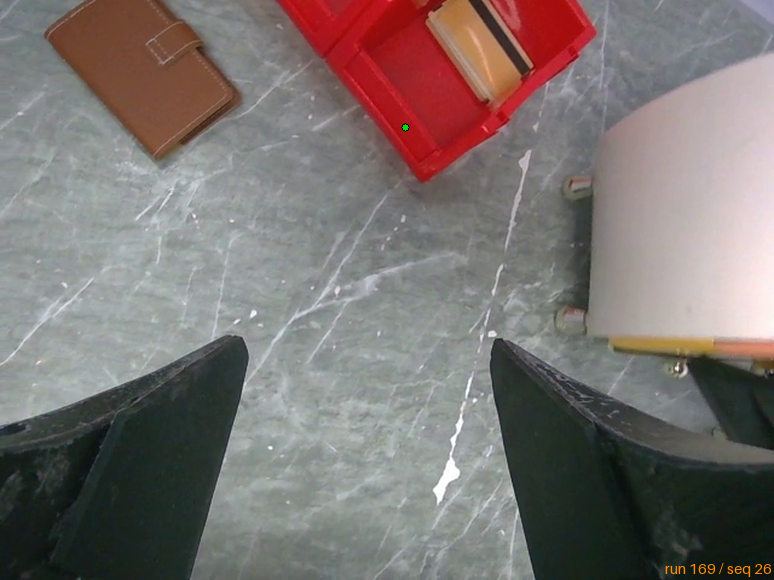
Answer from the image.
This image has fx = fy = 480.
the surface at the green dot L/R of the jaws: right
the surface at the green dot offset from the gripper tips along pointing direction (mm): 248
